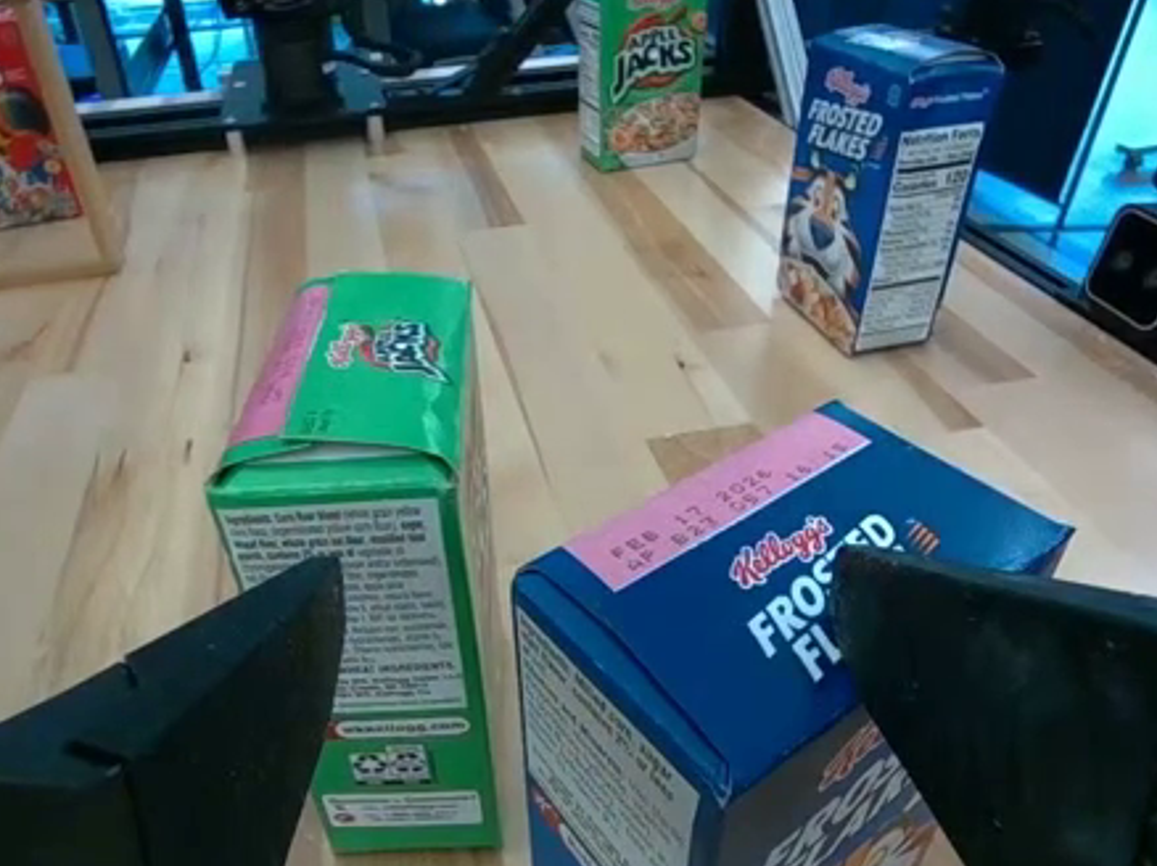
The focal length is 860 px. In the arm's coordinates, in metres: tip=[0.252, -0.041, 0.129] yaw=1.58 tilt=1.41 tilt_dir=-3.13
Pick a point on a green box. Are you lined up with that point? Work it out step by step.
Green box: pixel (357, 545)
Going straight down, the gripper lands at: (583, 612)
Offset right in the image ≈ -0.037 m
Offset up in the image ≈ 0.036 m
Image right, in the arm's axes = (cos(yaw), sin(yaw)) = (cos(1.58), sin(1.58)) = (-0.009, 1.000)
Image up, in the arm's axes = (-sin(yaw), cos(yaw)) = (-1.000, -0.009)
Move = offset right × image right + offset up × image up = -0.037 × (-0.009, 1.000) + 0.036 × (-1.000, -0.009) = (-0.036, -0.037) m
New position = tip + move = (0.252, -0.041) + (-0.036, -0.037) = (0.216, -0.078) m
Distance to move = √((-0.036)² + (-0.037)²) = 0.052 m
Lined up (within 0.02 m)? 0.052 ≥ 0.02, so no
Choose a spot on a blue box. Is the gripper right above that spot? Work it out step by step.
Blue box: pixel (788, 648)
Going straight down, the gripper lands at: (583, 612)
Offset right in the image ≈ 0.024 m
Offset up in the image ≈ -0.007 m
Image right, in the arm's axes = (cos(yaw), sin(yaw)) = (cos(1.58), sin(1.58)) = (-0.009, 1.000)
Image up, in the arm's axes = (-sin(yaw), cos(yaw)) = (-1.000, -0.009)
Move = offset right × image right + offset up × image up = 0.024 × (-0.009, 1.000) + (-0.007) × (-1.000, -0.009) = (0.007, 0.024) m
New position = tip + move = (0.252, -0.041) + (0.007, 0.024) = (0.259, -0.017) m
Distance to move = √(0.007² + 0.024²) = 0.025 m
Lined up (within 0.02 m)? 0.025 ≥ 0.02, so no
